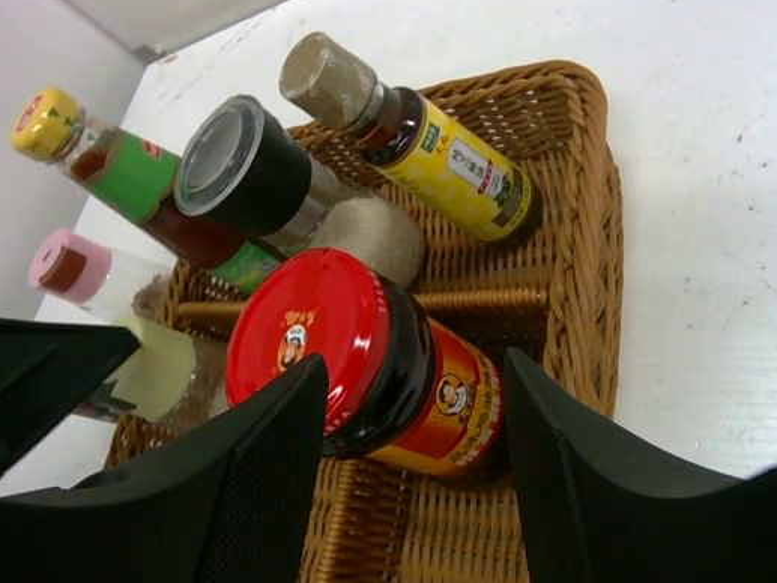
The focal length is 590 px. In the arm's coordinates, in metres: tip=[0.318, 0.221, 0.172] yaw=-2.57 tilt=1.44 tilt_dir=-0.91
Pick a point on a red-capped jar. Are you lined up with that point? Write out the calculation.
Red-capped jar: at (412, 391)
Where the gripper would land if lowered vertically: (609, 479)
Gap right in the picture ~ -0.024 m
Gap up in the picture ~ 0.009 m
Picture right, in the arm's axes = (cos(yaw), sin(yaw)) = (cos(-2.57), sin(-2.57)) = (-0.841, -0.541)
Picture up, in the arm's axes = (-sin(yaw), cos(yaw)) = (0.541, -0.841)
Move = gap right * picture right + gap up * picture up = -0.024 * (-0.841, -0.541) + 0.009 * (0.541, -0.841) = (0.025, 0.005) m
New position = tip + move = (0.318, 0.221) + (0.025, 0.005) = (0.343, 0.226) m
Distance to move = sqrt(0.025**2 + 0.005**2) = 0.025 m
Lined up (within 0.02 m)? 0.025 >= 0.02, so no
